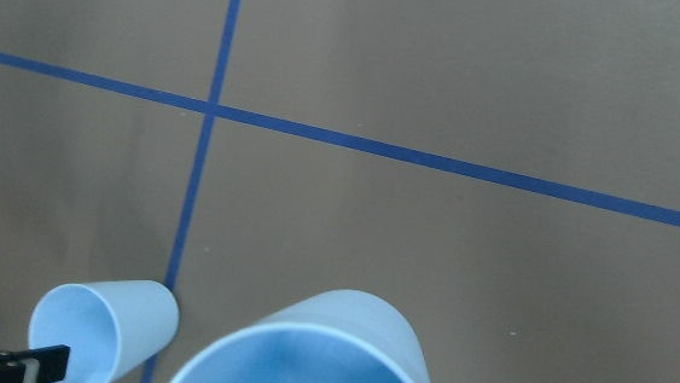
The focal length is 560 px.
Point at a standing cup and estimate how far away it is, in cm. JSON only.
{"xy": [104, 334], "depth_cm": 44.7}
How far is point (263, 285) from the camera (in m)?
0.442
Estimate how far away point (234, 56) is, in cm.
46.4
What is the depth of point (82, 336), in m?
0.432
